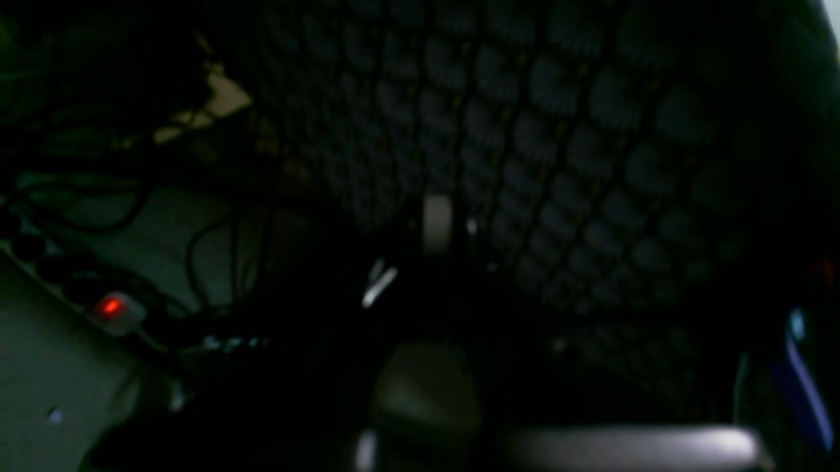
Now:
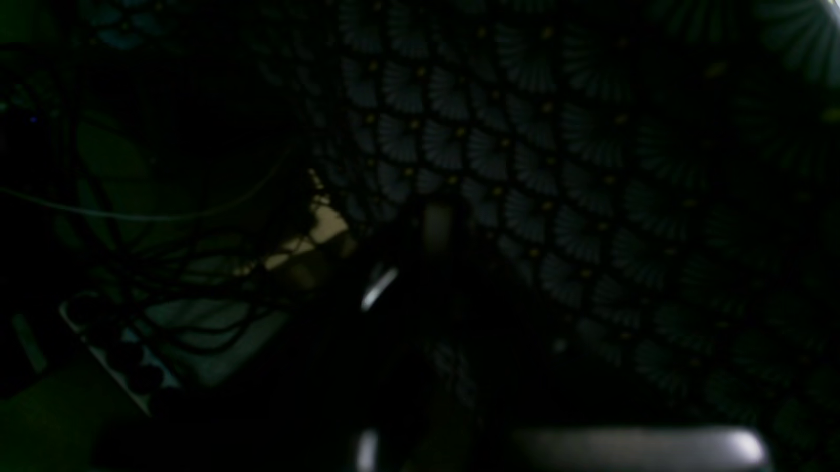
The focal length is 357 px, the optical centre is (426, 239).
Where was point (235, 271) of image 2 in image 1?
[113, 144]
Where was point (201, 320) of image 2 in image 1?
[83, 197]
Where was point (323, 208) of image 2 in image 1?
[218, 77]
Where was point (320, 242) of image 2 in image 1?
[220, 117]
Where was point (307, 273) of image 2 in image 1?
[209, 150]
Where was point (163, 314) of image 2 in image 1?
[32, 191]
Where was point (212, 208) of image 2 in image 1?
[71, 70]
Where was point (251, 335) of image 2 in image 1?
[148, 212]
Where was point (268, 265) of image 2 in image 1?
[156, 139]
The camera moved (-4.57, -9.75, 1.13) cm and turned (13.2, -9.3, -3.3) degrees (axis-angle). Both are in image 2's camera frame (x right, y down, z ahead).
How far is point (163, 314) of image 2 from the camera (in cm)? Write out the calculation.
Match in image 1: (32, 191)
Lens distortion: too large to triangulate
Depth by eye ≈ 58.8 cm
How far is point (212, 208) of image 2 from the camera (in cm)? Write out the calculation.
Match in image 1: (71, 70)
Lens distortion: too large to triangulate
Depth by eye ≈ 69.3 cm
